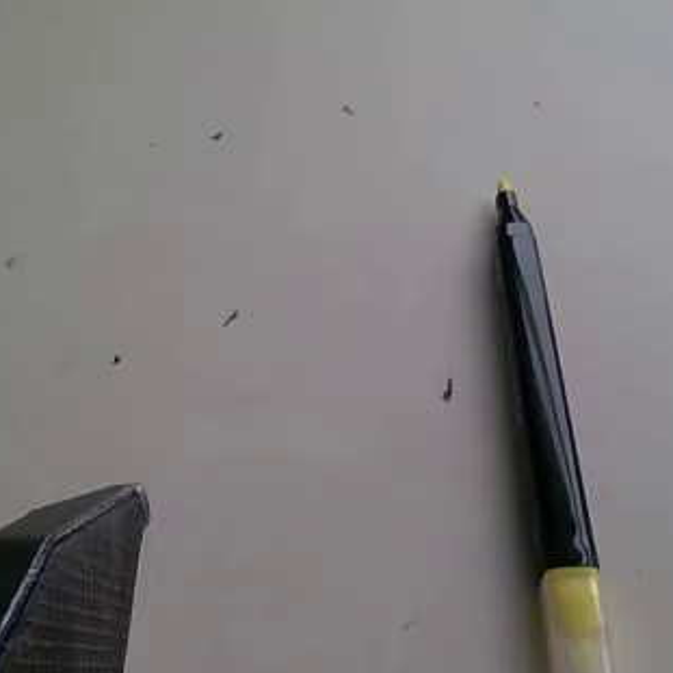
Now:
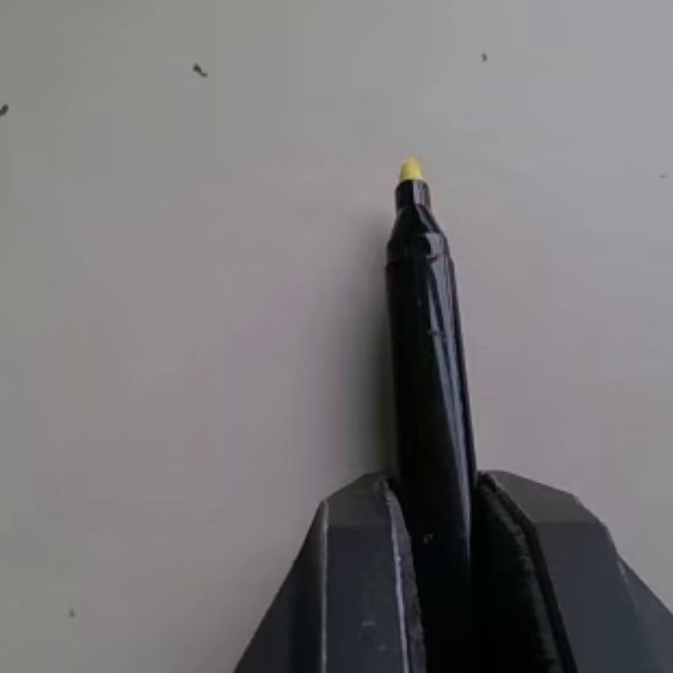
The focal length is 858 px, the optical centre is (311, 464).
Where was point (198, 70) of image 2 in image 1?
[344, 125]
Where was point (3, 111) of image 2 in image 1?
[220, 153]
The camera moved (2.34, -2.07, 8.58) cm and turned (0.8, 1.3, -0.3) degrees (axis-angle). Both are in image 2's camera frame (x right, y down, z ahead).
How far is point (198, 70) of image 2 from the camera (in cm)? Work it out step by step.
Same point in image 1: (344, 125)
Lens distortion: small
Corrected for the turn = (344, 125) rotated by (-0.8, -1.3, 0.3) degrees = (326, 139)
Shift in x = 326 - 198 = 128 px
Pixels from centre = 326 - 311 = 15 px
Depth = (focal length * move right - pixels from centre * move ahead) / shift = (858 * 2.34 - 15 * 8.58) / 128 = (2007.72 - 128.7) / 128 = 1879.02 / 128 = 14.7 cm
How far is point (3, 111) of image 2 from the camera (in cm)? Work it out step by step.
Same point in image 1: (220, 153)
Lens distortion: small
Corrected for the turn = (220, 153) rotated by (-0.8, -1.3, 0.3) degrees = (202, 165)
Shift in x = 202 - 3 = 199 px
Pixels from centre = 202 - 311 = -109 px
Depth = (focal length * move right - pixels from centre * move ahead) / shift = (858 * 2.34 - (-109) * 8.58) / 199 = (2007.72 - (-935.22)) / 199 = 2942.94 / 199 = 14.8 cm
